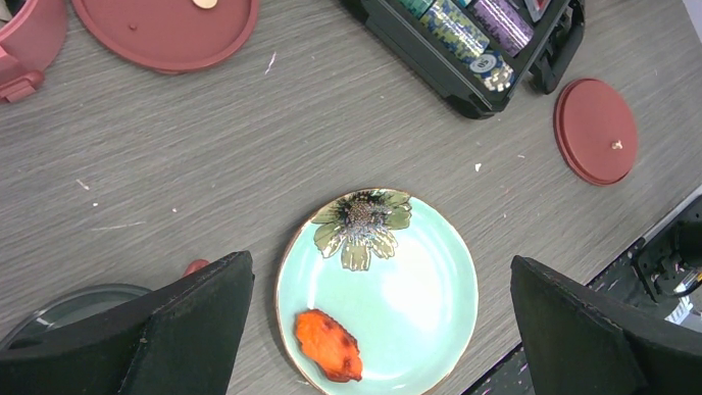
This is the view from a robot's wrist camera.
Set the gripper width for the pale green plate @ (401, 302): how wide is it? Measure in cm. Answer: ~19.4 cm
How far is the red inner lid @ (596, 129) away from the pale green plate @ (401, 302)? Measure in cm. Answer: ~34.6 cm
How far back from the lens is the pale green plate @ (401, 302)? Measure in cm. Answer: ~42.5 cm
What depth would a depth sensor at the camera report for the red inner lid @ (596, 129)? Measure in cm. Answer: ~56.1 cm
